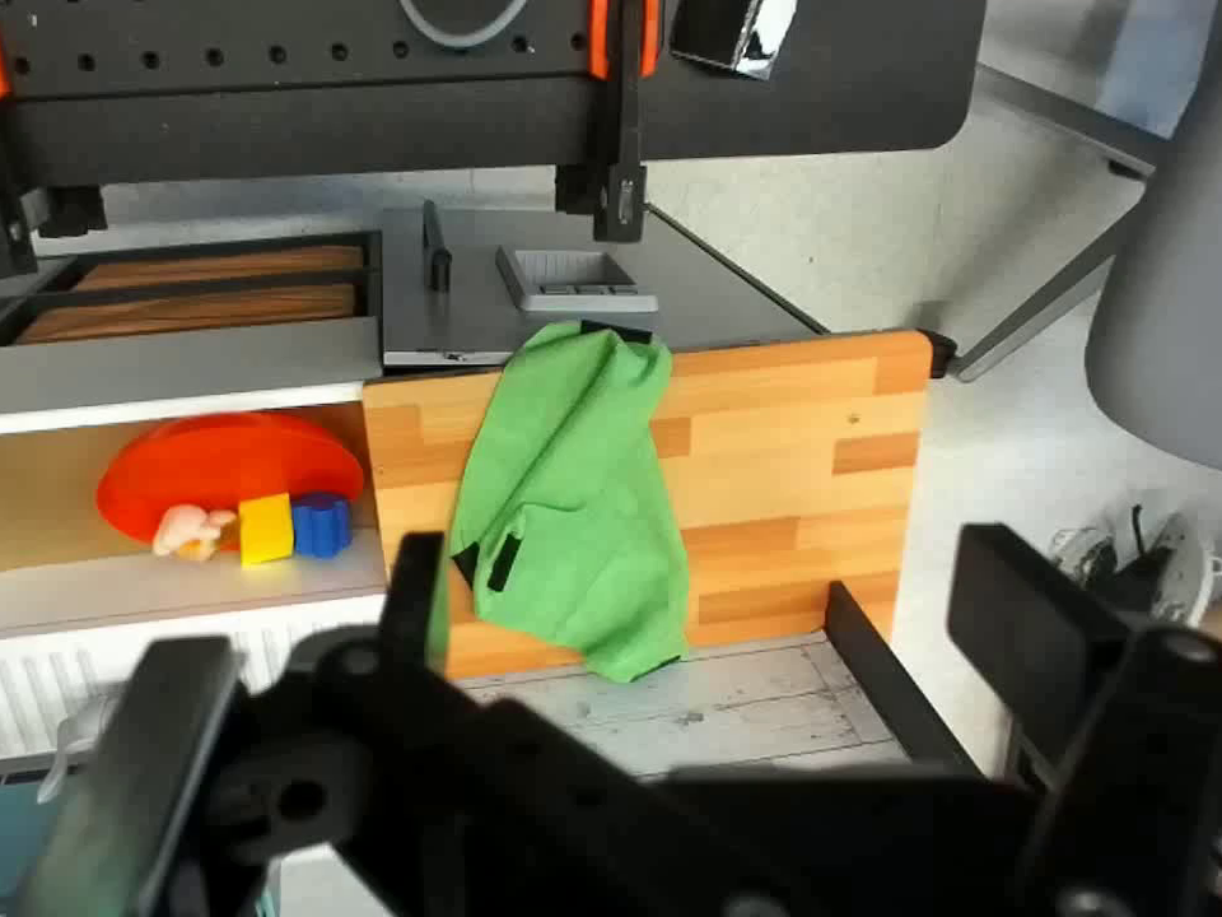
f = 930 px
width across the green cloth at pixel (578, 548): 15.0 cm
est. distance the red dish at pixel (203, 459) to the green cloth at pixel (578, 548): 27.3 cm
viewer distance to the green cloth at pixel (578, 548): 65.4 cm
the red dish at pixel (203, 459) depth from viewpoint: 66.1 cm
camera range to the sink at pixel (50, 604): 68.9 cm
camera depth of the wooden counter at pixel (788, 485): 66.9 cm
